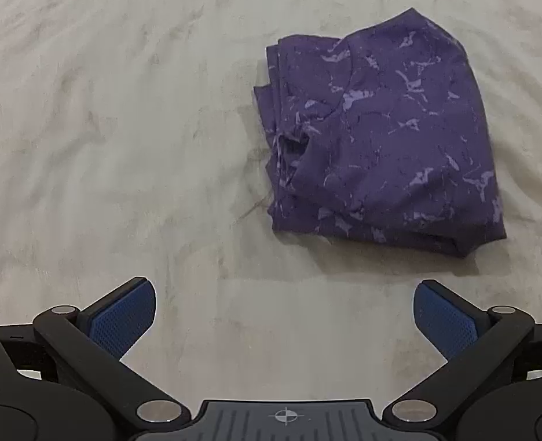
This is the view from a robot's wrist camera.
From the lens, the spot at pixel column 353, row 425 is about 0.06 meters away.
In the real scene, the spot at pixel column 280, row 297 and the spot at pixel column 244, row 330 are separated by 0.04 meters, point to point.
The spot at pixel column 182, row 298 lies at roughly 0.31 meters from the camera.
The spot at pixel column 244, row 330 is at a depth of 0.31 meters.
The estimated depth of the spot at pixel column 501, row 94 from the camera is 0.42 meters.
The range from the camera to the spot at pixel column 390, row 285 is 0.33 meters.
The range from the camera to the spot at pixel column 280, row 297 is 0.32 meters.
From where the picture was taken, the spot at pixel column 345, row 318 is about 0.32 meters away.
